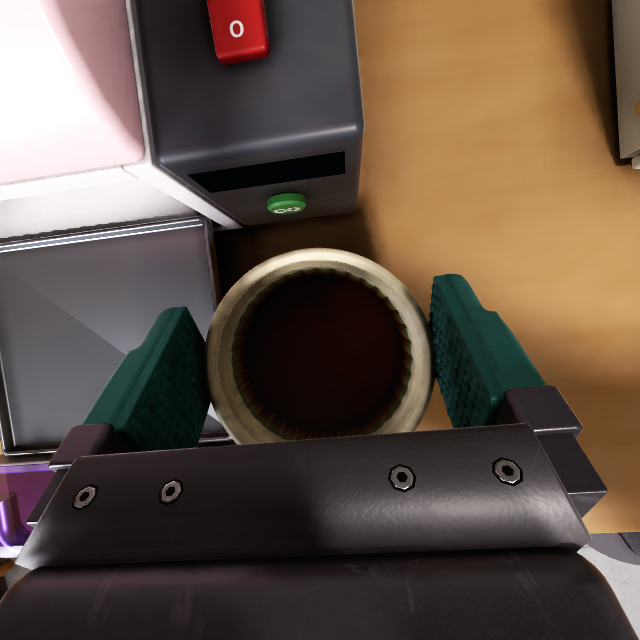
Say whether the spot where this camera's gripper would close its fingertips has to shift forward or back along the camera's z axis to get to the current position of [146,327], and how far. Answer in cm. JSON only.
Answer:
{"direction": "forward", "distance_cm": 6.6}

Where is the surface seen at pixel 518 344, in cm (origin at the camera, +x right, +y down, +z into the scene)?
(5.2, 0.6, 8.5)

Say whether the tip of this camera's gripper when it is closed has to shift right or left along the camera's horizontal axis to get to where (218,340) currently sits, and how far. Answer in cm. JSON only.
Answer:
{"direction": "left", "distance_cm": 3.8}

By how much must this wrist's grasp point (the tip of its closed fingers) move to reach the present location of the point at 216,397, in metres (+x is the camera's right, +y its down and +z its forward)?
(-0.038, 0.027, -0.001)

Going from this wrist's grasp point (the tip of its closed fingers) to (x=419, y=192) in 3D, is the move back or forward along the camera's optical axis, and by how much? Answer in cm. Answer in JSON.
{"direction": "forward", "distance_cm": 6.4}

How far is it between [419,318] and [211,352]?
0.264 ft

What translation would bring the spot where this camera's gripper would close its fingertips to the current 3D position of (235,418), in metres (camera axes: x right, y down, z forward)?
(-0.032, 0.037, 0.003)

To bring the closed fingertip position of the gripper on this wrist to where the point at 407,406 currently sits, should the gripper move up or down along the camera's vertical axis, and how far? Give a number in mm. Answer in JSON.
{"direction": "down", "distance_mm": 31}

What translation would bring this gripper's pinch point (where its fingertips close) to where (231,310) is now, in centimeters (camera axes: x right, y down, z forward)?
(-3.3, -0.7, 0.0)

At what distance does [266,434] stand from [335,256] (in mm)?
80

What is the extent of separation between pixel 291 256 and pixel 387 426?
78 mm

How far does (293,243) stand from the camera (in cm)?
20.4

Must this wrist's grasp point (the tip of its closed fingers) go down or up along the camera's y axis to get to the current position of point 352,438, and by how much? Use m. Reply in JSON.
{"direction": "down", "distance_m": 0.020}

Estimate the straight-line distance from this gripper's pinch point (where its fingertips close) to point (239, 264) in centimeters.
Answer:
9.9

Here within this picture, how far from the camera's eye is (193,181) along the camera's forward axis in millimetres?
124

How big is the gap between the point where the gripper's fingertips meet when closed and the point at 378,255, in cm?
9.0

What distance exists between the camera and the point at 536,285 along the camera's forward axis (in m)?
0.193

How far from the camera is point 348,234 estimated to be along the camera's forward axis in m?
0.201

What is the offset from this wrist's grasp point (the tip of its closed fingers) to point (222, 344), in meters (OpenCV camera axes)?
(-0.038, 0.007, 0.004)

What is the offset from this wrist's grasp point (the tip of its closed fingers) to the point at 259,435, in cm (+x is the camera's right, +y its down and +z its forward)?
(-2.3, 4.5, 0.7)
